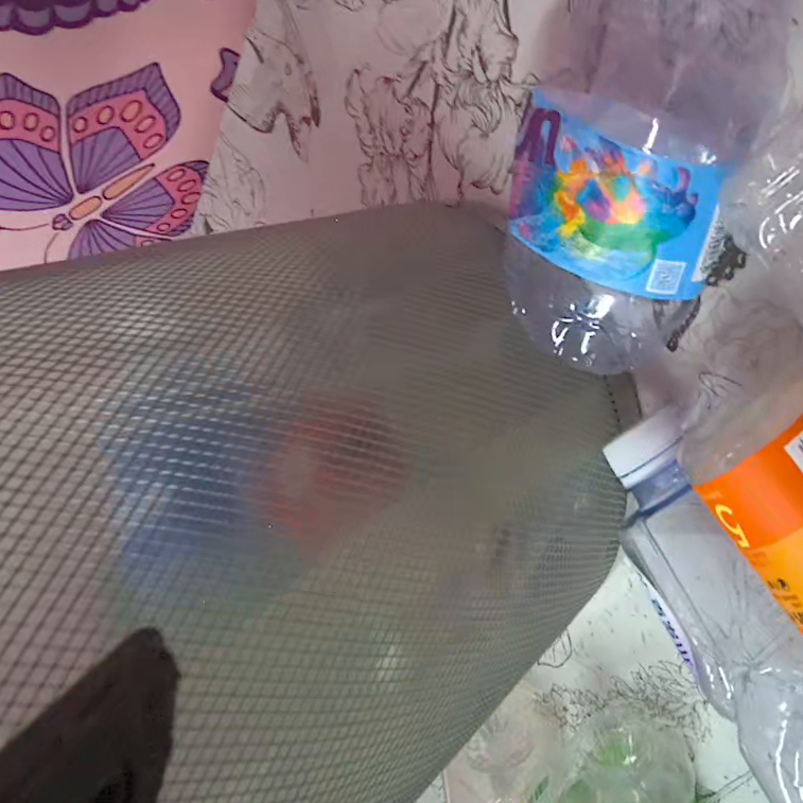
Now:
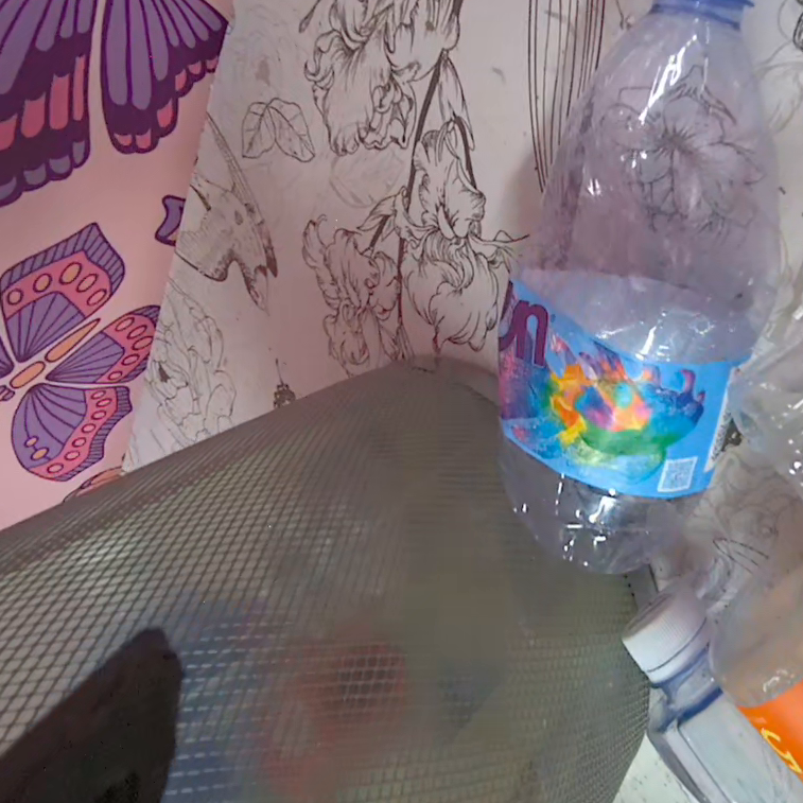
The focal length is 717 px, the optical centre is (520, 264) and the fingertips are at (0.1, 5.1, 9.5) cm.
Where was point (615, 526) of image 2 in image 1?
[605, 322]
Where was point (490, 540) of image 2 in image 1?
[489, 343]
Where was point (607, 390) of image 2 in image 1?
[607, 183]
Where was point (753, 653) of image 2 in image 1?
[715, 437]
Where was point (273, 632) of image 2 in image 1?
[284, 386]
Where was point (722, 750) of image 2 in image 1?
[681, 542]
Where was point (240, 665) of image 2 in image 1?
[252, 411]
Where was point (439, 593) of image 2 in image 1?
[438, 384]
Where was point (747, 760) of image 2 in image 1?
[703, 550]
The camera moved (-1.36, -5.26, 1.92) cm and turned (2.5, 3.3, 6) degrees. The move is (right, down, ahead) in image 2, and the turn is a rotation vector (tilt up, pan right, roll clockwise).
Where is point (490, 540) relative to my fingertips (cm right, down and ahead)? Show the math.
Same point in image 1: (489, 343)
Lens distortion: small, but non-square pixels can throw off triangulation
Depth by eye ≈ 26.5 cm
Right of the camera ≈ -1.1 cm
Down from the camera ≈ 9.5 cm
From the fingertips = (right, down, depth) − fingertips = (-1.1, 9.5, 26.5) − (0.1, 5.1, 9.5) = (-1.2, 4.4, 17.0) cm
Would closing now pinch that exact spot? no
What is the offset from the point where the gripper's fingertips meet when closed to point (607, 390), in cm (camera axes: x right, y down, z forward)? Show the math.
Same point in image 1: (607, 183)
Lens distortion: small, but non-square pixels can throw off triangulation
Depth by eye ≈ 22.2 cm
Right of the camera ≈ 2.7 cm
Down from the camera ≈ 3.6 cm
From the fingertips = (right, down, depth) − fingertips = (2.7, 3.6, 22.2) − (0.1, 5.1, 9.5) = (2.6, -1.5, 12.7) cm
Would closing now pinch that exact spot? no
